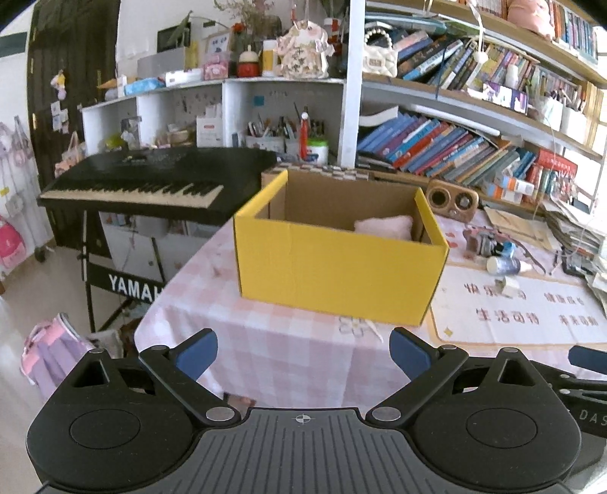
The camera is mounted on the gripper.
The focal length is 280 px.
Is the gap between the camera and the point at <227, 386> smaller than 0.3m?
no
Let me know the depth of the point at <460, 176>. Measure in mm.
The camera is 784mm from the point at <460, 176>.
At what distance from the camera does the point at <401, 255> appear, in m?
That's 0.282m.
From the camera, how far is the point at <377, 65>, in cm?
Depth: 61.2cm.
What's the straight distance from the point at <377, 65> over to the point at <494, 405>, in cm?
Estimated: 80.9cm.
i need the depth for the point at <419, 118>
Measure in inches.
Estimated at 28.6in.
